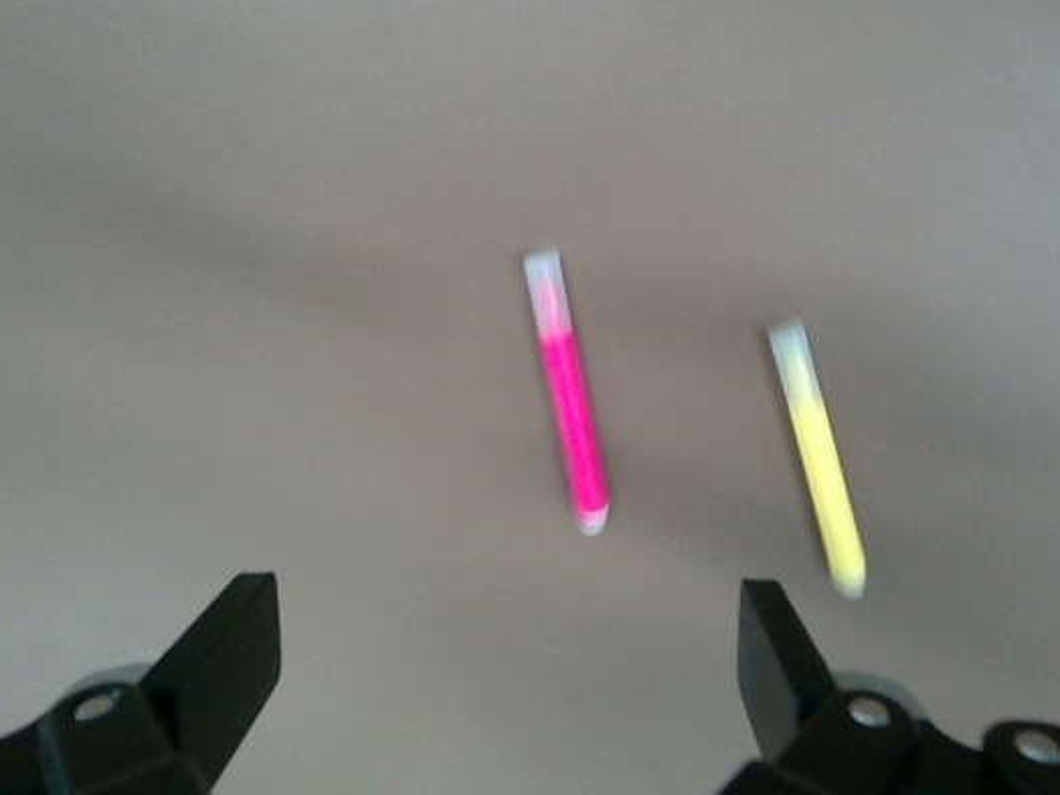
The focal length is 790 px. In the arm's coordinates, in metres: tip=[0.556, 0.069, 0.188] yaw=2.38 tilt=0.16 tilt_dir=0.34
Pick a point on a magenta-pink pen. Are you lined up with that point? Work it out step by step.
Magenta-pink pen: pixel (559, 350)
Spot straight below the gripper: (569, 338)
Offset right in the image ≈ -0.004 m
Offset up in the image ≈ -0.006 m
Image right, in the arm's axes = (cos(yaw), sin(yaw)) = (cos(2.38), sin(2.38)) = (-0.724, 0.690)
Image up, in the arm's axes = (-sin(yaw), cos(yaw)) = (-0.690, -0.724)
Move = offset right × image right + offset up × image up = -0.004 × (-0.724, 0.690) + (-0.006) × (-0.690, -0.724) = (0.007, 0.002) m
Goal = tip + move = (0.556, 0.069) + (0.007, 0.002) = (0.563, 0.071) m
Length of the move = √(0.007² + 0.002²) = 0.007 m
Lined up (within 0.02 m)? 0.007 < 0.02, so yes
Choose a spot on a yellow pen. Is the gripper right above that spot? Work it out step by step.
Yellow pen: pixel (789, 340)
Spot straight below the gripper: (569, 338)
Offset right in the image ≈ 0.095 m
Offset up in the image ≈ -0.002 m
Image right, in the arm's axes = (cos(yaw), sin(yaw)) = (cos(2.38), sin(2.38)) = (-0.724, 0.690)
Image up, in the arm's axes = (-sin(yaw), cos(yaw)) = (-0.690, -0.724)
Move = offset right × image right + offset up × image up = 0.095 × (-0.724, 0.690) + (-0.002) × (-0.690, -0.724) = (-0.067, 0.067) m
Goal = tip + move = (0.556, 0.069) + (-0.067, 0.067) = (0.489, 0.136) m
Length of the move = √((-0.067)² + 0.067²) = 0.095 m
Lined up (within 0.02 m)? 0.095 ≥ 0.02, so no
